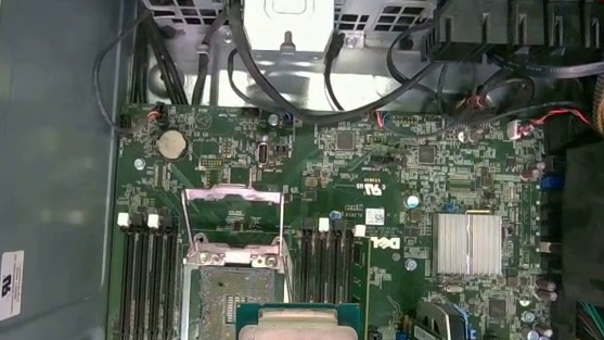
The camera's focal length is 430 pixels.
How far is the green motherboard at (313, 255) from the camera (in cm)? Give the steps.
True size ≈ 30.1 cm
Opposite edges: (112, 253), (539, 259)
Size in the image = √((539 - 112)² + (259 - 253)²) = 427 px
Depth = focal length × true size / size in the image = 430 × 30.1 / 427 = 30.3 cm
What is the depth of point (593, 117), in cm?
25.7
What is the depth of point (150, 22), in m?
0.313
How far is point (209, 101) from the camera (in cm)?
32.5
